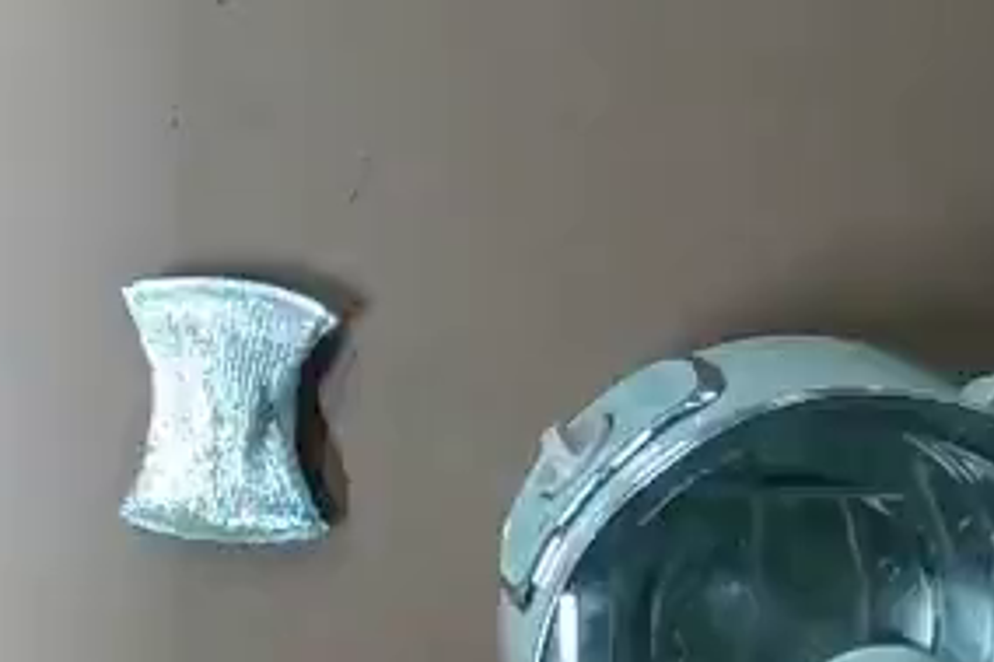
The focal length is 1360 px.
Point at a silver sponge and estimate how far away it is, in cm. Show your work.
Pixel: (229, 411)
Endpoints: (215, 542), (232, 280)
Apparent span = √((232 − 215)² + (542 − 280)²) = 263 px
Real span ≈ 11.9 cm
Depth = focal length × real span / apparent span = 1360 × 11.9 / 263 = 61.5 cm
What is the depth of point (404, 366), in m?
0.614
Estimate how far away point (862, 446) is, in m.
0.551
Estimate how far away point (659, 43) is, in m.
0.591
